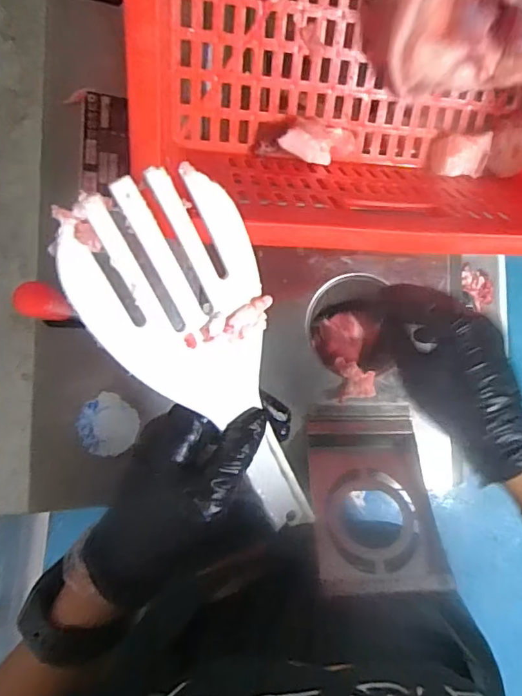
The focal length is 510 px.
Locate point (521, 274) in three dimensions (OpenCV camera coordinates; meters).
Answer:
(0.691, -0.195, 1.293)

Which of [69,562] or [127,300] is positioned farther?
[69,562]

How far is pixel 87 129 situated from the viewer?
1.569 feet

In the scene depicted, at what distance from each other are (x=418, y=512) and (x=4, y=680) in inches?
13.33

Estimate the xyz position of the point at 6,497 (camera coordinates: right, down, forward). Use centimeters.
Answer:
(-21.5, 12.7, 46.5)

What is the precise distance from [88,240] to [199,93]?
29.0cm

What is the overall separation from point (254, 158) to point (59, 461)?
1.101 feet

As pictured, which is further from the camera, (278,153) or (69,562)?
(278,153)

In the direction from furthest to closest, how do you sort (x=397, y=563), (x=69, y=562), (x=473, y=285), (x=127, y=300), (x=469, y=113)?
(x=473, y=285)
(x=469, y=113)
(x=397, y=563)
(x=69, y=562)
(x=127, y=300)

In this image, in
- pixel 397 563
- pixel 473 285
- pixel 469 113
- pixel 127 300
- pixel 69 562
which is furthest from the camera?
pixel 473 285

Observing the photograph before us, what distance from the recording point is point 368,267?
0.53 meters

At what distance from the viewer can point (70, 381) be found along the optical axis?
487 millimetres

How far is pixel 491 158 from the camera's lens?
0.50 meters

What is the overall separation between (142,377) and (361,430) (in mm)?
319

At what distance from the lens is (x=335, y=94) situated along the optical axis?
473mm

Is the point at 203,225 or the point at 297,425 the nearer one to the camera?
the point at 203,225

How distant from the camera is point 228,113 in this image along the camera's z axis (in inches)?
18.52

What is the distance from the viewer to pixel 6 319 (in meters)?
0.46

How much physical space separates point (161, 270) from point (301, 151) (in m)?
0.26

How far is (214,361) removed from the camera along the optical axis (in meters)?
0.28

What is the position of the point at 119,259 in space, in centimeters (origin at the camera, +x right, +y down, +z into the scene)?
(-6.4, -4.1, 24.1)

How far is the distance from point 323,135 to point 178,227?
0.905 ft

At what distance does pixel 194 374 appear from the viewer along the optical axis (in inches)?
10.82
